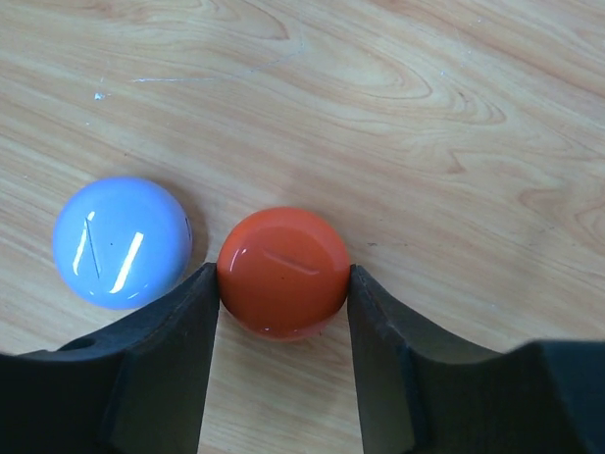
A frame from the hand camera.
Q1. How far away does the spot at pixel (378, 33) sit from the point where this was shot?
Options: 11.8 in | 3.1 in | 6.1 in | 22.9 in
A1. 6.1 in

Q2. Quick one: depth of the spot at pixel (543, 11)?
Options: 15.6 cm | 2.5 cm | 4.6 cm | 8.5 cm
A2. 15.6 cm

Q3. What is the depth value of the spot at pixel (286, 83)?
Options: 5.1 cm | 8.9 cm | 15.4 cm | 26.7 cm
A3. 15.4 cm

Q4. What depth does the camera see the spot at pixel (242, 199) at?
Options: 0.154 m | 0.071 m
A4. 0.154 m

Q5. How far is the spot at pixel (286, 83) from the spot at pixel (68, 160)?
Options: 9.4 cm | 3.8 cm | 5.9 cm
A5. 9.4 cm

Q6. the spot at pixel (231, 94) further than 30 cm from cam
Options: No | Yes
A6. No

